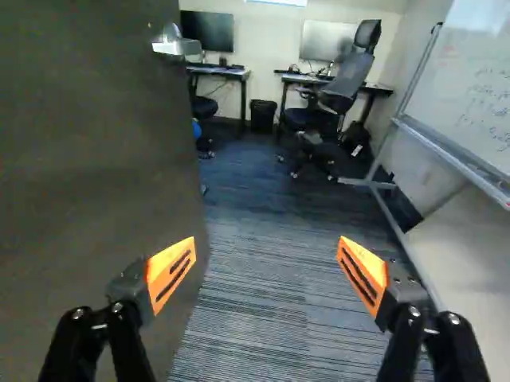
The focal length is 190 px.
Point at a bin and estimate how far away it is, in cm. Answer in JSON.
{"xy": [263, 115], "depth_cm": 264.3}
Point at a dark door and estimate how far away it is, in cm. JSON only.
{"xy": [88, 159], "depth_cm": 27.8}
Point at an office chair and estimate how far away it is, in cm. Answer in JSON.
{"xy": [343, 79], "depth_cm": 161.7}
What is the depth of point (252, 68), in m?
2.525
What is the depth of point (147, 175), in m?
0.425
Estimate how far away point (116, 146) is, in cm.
32.7
